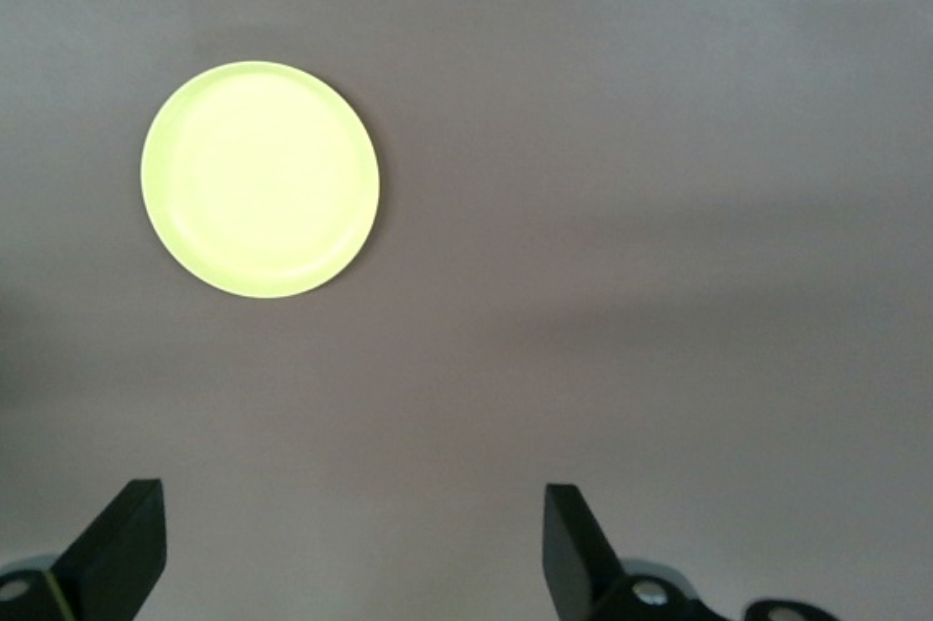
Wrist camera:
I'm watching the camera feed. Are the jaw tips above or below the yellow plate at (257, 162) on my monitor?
below
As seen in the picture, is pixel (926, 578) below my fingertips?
yes
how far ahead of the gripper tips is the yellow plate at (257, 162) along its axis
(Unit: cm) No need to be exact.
around 36 centimeters
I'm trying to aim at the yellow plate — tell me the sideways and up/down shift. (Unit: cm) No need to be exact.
left 10 centimeters, then up 10 centimeters
